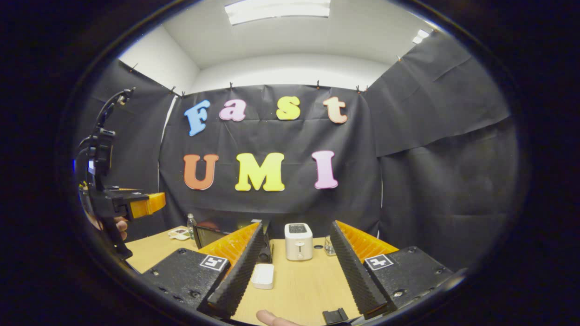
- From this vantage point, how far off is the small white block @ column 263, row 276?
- Around 37.5 cm.
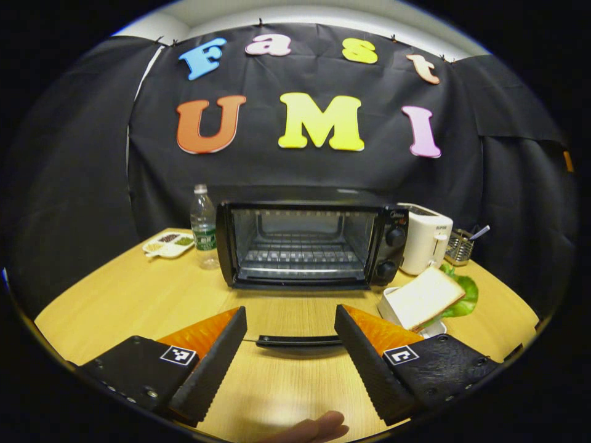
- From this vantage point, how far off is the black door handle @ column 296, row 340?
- Around 20.0 cm.
